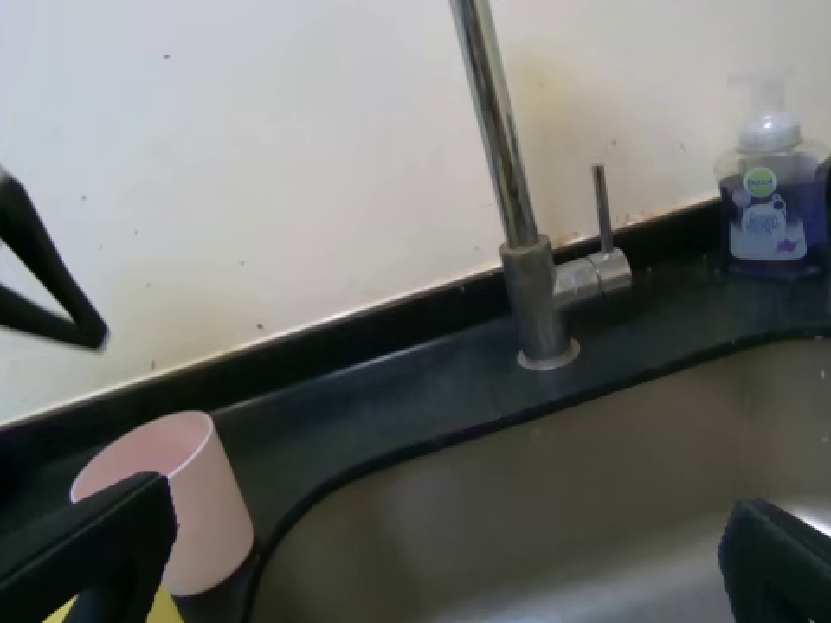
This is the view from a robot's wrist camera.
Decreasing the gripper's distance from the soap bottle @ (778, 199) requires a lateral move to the right.
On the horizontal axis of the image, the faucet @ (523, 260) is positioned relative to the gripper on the right.
